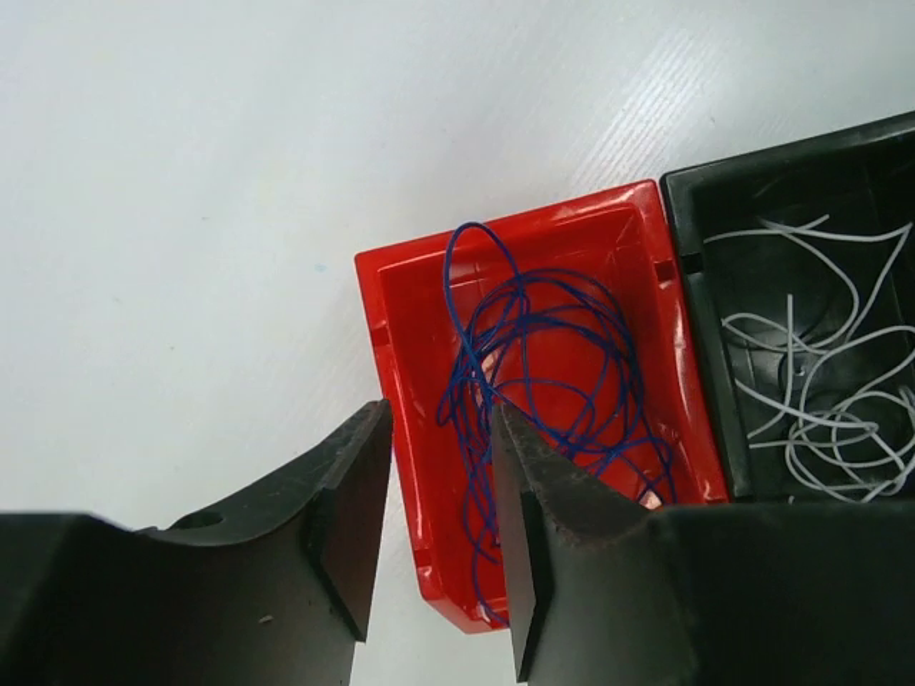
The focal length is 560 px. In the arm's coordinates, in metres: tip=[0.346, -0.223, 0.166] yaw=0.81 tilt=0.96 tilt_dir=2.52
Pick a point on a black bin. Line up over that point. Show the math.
Black bin: pixel (852, 175)
Where the gripper would land: (507, 398)
Error right in the picture ≈ 0.148 m
Error up in the picture ≈ 0.091 m
Picture right, in the arm's axes = (cos(yaw), sin(yaw)) = (cos(0.81), sin(0.81)) = (0.689, 0.724)
Picture up, in the arm's axes = (-sin(yaw), cos(yaw)) = (-0.724, 0.689)
Move = error right × picture right + error up × picture up = 0.148 × (0.689, 0.724) + 0.091 × (-0.724, 0.689) = (0.036, 0.170) m
New position = tip + move = (0.346, -0.223) + (0.036, 0.170) = (0.382, -0.053) m
Distance to move = √(0.036² + 0.170²) = 0.174 m
Lined up before the move (within 0.02 m)? 0.174 ≥ 0.02, so no
